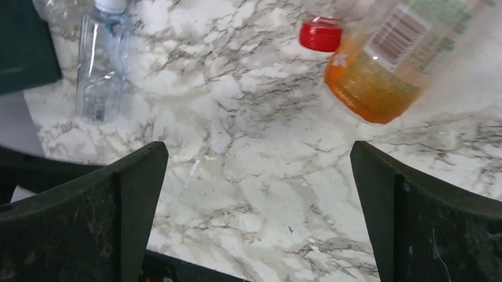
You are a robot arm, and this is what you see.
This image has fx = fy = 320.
Q1. Rotate this picture by 180°. Which side is the orange-bottomed bottle near (390, 55) on relative to the white cap near (110, 1), left or right?
A1. Left

Q2. Which gripper side, right or left, should face away from the red cap near (320, 34) for a sideways push, as the camera sees it?
A2. Left

Q3. Should I advise someone starting from the red cap near (320, 34) to search to the left in the image for the white cap near (110, 1)?
A3. Yes

Q4. Suppose the image is rotated 180 degrees. Which of the white cap near (110, 1) or the orange-bottomed bottle near (390, 55) would end up nearer the bottom edge?
A4. The white cap

